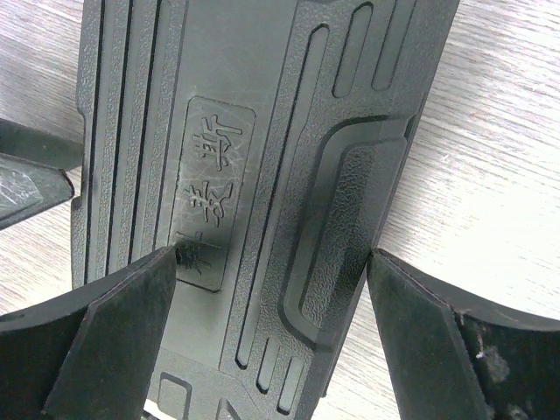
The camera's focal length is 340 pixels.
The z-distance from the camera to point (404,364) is 4 inches.
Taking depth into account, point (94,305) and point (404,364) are 4 inches apart.
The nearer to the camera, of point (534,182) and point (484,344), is point (484,344).
